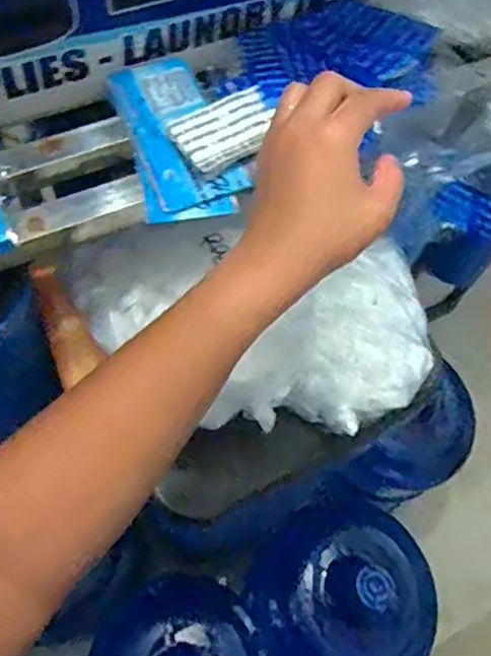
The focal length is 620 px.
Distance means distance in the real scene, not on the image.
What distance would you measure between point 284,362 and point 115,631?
24.28 inches

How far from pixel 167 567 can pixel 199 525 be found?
71mm

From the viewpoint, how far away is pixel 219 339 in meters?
0.337

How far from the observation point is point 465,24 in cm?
49.4

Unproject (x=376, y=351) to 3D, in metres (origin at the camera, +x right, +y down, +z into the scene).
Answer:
(0.122, 0.019, 0.589)

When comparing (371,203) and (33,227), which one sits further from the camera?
(33,227)

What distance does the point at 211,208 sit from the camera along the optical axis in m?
0.421

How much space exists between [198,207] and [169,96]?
99mm

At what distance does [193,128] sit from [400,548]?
2.550 ft

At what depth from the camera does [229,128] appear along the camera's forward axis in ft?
1.390

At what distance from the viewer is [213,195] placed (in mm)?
424

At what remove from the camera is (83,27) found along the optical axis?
1.319ft

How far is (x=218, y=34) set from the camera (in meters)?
0.469

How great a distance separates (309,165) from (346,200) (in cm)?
2.8

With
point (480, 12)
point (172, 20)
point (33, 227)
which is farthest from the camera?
point (480, 12)

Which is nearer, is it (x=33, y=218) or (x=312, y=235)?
(x=312, y=235)

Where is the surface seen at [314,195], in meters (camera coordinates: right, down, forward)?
(0.038, -0.072, 0.327)

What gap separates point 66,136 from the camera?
427 millimetres

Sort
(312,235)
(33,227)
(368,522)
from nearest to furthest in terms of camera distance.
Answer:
(312,235) < (33,227) < (368,522)

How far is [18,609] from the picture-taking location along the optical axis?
0.313 meters

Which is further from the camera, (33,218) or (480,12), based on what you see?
(480,12)

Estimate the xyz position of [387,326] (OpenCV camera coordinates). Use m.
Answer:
(0.134, -0.004, 0.599)

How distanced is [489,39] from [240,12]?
0.218 metres
